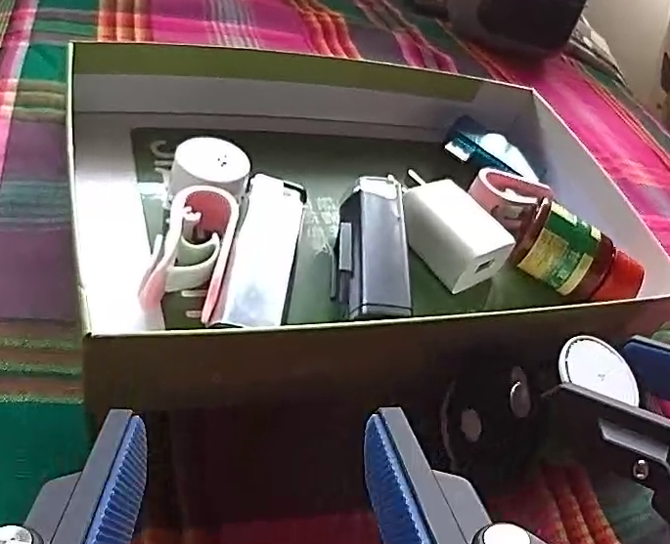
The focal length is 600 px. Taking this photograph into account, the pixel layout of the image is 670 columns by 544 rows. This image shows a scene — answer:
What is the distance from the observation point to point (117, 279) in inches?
7.13

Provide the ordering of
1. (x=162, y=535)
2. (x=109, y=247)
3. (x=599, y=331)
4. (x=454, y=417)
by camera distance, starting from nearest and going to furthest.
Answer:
(x=162, y=535) < (x=454, y=417) < (x=109, y=247) < (x=599, y=331)

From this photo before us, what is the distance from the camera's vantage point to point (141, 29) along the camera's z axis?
0.993 feet

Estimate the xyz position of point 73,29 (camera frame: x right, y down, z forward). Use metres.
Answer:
(-0.136, -0.131, 0.282)

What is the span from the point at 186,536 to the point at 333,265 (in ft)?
0.357

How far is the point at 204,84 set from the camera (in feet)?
0.806

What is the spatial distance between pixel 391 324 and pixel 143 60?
6.06 inches

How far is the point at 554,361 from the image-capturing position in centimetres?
21.0

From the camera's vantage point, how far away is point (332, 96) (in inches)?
10.77

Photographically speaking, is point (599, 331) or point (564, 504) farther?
point (599, 331)

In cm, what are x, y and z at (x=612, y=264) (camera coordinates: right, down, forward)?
(11.7, -0.3, 23.4)

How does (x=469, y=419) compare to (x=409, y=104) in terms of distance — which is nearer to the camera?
(x=469, y=419)

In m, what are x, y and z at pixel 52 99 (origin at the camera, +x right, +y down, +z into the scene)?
(-0.122, -0.077, 0.235)

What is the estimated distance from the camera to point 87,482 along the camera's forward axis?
0.089 metres

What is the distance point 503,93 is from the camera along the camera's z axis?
1.015 ft

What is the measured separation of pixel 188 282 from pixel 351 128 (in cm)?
14.1

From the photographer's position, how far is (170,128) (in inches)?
9.56

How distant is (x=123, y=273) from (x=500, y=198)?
0.532ft

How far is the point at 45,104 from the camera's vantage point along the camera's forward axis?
230mm

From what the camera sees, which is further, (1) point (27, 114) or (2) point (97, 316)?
(1) point (27, 114)

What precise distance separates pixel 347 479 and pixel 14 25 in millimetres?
279

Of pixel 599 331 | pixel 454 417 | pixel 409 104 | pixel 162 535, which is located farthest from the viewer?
pixel 409 104

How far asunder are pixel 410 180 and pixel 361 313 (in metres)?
0.118
